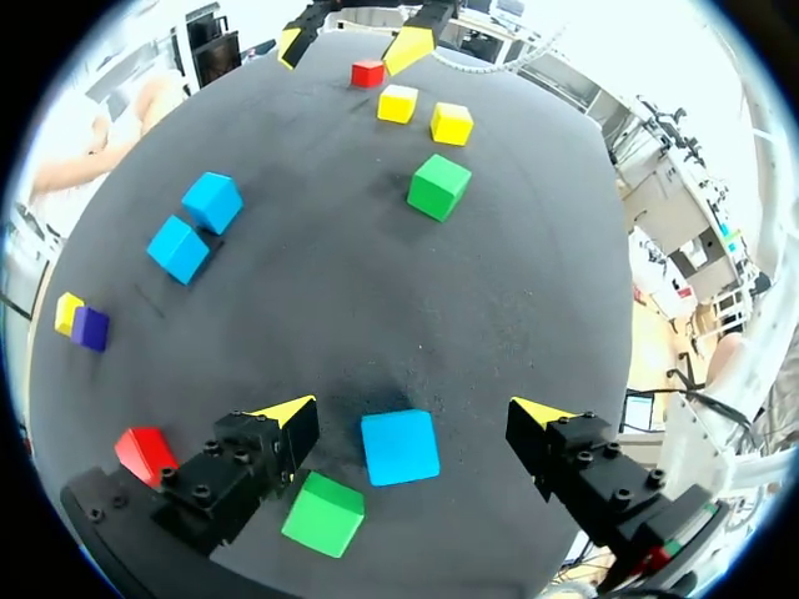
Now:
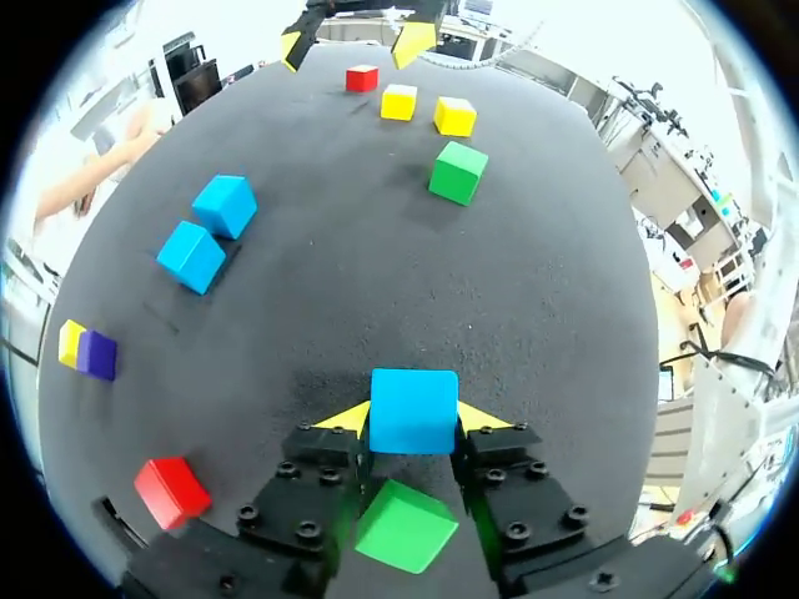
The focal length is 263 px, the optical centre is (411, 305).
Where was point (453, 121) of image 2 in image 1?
[448, 129]
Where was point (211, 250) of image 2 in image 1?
[195, 245]
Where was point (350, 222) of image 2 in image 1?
[324, 230]
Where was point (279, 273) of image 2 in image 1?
[253, 273]
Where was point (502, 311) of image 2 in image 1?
[456, 334]
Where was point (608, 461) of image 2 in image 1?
hidden
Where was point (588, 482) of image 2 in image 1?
[522, 508]
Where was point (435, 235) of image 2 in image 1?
[403, 250]
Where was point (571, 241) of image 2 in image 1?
[548, 268]
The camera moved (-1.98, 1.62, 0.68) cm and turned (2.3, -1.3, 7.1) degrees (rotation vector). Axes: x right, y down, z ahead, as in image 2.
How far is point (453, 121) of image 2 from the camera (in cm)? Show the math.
In image 1: (448, 129)
Lens distortion: too large to triangulate
Depth by eye ~ 19.7 cm
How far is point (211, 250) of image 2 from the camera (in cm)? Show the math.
In image 1: (195, 245)
Lens distortion: too large to triangulate
Depth by eye ~ 12.0 cm
